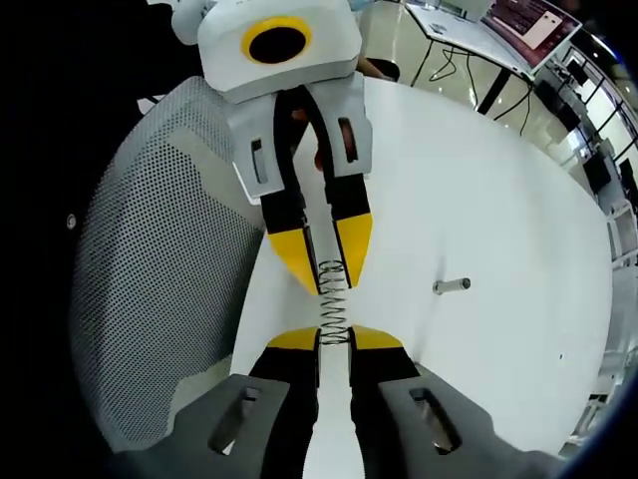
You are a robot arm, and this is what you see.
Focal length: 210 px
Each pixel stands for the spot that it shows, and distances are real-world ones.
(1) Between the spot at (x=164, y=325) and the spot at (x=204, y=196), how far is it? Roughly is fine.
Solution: 142 millimeters
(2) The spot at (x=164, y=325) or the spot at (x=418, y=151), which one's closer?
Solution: the spot at (x=164, y=325)
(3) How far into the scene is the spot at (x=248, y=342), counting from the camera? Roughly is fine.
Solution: 203 millimeters
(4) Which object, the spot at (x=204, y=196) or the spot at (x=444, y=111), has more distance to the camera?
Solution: the spot at (x=444, y=111)
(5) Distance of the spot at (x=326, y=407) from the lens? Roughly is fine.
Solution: 178 millimeters
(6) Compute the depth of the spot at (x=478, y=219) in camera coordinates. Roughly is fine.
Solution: 240 millimeters
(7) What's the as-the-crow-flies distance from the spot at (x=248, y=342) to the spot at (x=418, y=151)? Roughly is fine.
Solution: 337 millimeters
